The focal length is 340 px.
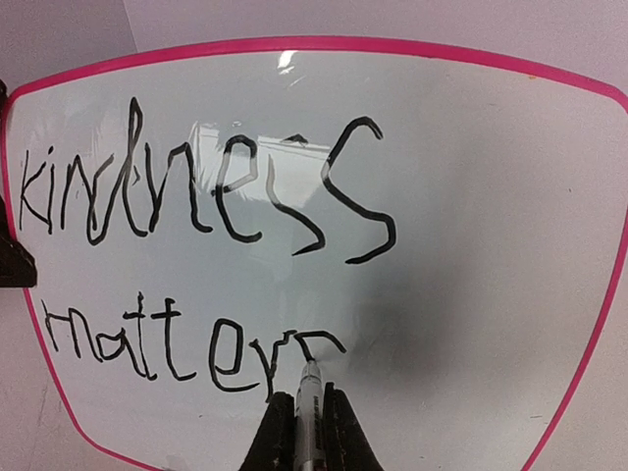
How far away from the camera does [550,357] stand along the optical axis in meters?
0.135

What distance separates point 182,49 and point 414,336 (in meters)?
0.160

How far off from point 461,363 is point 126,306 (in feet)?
0.567

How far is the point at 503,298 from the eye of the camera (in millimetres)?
131

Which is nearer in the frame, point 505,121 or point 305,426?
point 305,426

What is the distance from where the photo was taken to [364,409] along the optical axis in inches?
6.18

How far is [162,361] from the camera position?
0.168m

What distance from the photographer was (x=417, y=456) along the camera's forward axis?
164 millimetres

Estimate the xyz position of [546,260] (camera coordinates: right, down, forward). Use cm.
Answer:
(10.6, 1.1, 12.3)

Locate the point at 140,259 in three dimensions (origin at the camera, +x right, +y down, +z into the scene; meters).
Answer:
(-0.080, 0.011, 0.151)

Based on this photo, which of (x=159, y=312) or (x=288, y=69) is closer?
(x=288, y=69)

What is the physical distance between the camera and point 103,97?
5.14 inches

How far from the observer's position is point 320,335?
14.7 centimetres

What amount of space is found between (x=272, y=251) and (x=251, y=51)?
8.2 centimetres

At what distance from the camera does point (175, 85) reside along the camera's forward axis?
12.5 cm

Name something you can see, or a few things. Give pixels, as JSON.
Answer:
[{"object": "marker", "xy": [308, 389]}]

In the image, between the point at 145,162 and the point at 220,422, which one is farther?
the point at 220,422

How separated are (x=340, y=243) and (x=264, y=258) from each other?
3.3cm
